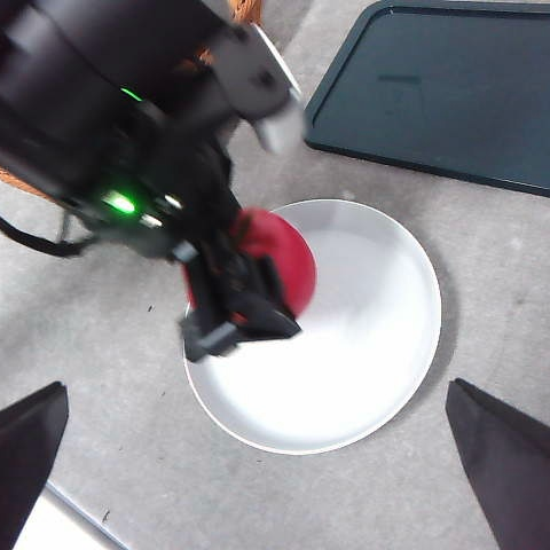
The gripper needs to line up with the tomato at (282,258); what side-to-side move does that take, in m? I'd say 0.014 meters right.
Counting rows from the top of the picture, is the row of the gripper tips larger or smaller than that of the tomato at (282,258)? The row number is larger for the gripper tips.
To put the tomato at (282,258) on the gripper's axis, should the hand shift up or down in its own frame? Go down.
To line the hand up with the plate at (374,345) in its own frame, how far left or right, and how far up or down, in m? It's 0.077 meters right and 0.096 meters down in the gripper's frame.
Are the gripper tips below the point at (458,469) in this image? No.
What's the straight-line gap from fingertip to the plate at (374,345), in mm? Around 231 millimeters, I'd say.
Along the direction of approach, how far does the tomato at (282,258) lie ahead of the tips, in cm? I'd say 16.6 centimeters.
